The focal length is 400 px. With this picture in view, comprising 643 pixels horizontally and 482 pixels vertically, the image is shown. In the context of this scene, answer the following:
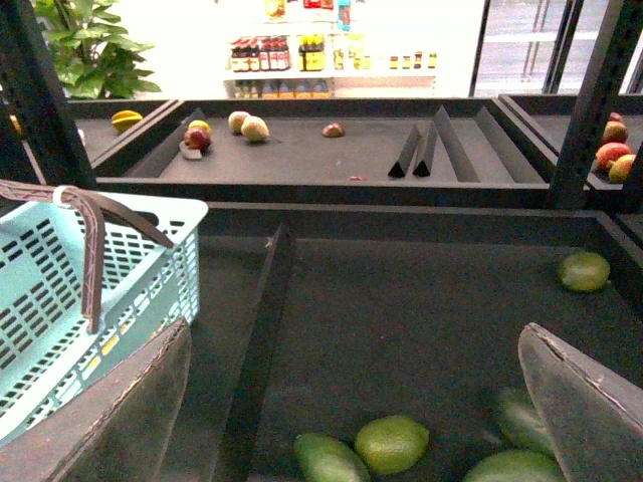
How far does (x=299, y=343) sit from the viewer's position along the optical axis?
0.612 metres

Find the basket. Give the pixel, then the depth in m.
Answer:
(49, 290), 0.607 m

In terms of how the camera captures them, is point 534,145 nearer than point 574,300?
No

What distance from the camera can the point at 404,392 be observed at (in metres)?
0.531

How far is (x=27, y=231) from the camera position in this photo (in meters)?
0.577

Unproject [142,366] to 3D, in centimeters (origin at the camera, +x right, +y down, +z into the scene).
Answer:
(-3.5, 2.4, 7.8)

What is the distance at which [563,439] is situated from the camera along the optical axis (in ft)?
0.274

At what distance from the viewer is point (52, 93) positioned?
773 millimetres

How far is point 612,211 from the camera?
803 millimetres

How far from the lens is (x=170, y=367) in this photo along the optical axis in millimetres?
85

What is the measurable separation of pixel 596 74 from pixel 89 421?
81.5 centimetres

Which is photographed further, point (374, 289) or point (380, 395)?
point (374, 289)

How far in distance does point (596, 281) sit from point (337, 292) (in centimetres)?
43.0

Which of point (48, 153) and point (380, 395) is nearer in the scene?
point (380, 395)

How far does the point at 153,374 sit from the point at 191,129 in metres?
1.270

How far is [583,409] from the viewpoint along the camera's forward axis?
3.05 inches

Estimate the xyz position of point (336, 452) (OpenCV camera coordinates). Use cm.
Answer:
(1.5, 21.5, 41.4)

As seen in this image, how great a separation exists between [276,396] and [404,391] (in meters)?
0.171
